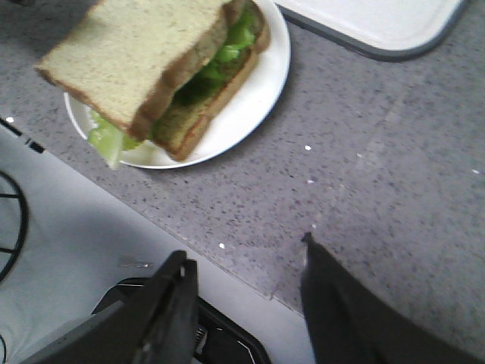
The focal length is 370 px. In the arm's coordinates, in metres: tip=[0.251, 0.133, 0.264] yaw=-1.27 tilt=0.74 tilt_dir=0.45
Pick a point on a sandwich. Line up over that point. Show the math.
Sandwich: pixel (155, 66)
Spot straight below the gripper: (279, 298)
Error right in the picture ~ -0.066 m
Error up in the picture ~ 0.139 m
Picture right, in the arm's axes = (cos(yaw), sin(yaw)) = (cos(-1.27), sin(-1.27)) = (0.296, -0.955)
Picture up, in the arm's axes = (-sin(yaw), cos(yaw)) = (0.955, 0.296)
Move = error right * picture right + error up * picture up = -0.066 * (0.296, -0.955) + 0.139 * (0.955, 0.296) = (0.113, 0.104) m
Target = tip + move = (0.251, 0.133) + (0.113, 0.104) = (0.364, 0.237) m
Distance to move = sqrt(0.113**2 + 0.104**2) = 0.154 m
Lined up to begin with (within 0.02 m)? 0.154 >= 0.02, so no
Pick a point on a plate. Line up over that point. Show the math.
Plate: pixel (255, 98)
Spot straight below the gripper: (279, 298)
Error right in the picture ~ -0.010 m
Error up in the picture ~ 0.149 m
Picture right, in the arm's axes = (cos(yaw), sin(yaw)) = (cos(-1.27), sin(-1.27)) = (0.296, -0.955)
Picture up, in the arm's axes = (-sin(yaw), cos(yaw)) = (0.955, 0.296)
Move = error right * picture right + error up * picture up = -0.010 * (0.296, -0.955) + 0.149 * (0.955, 0.296) = (0.139, 0.054) m
Target = tip + move = (0.251, 0.133) + (0.139, 0.054) = (0.390, 0.187) m
Distance to move = sqrt(0.139**2 + 0.054**2) = 0.149 m
Lined up to begin with (within 0.02 m)? 0.149 >= 0.02, so no
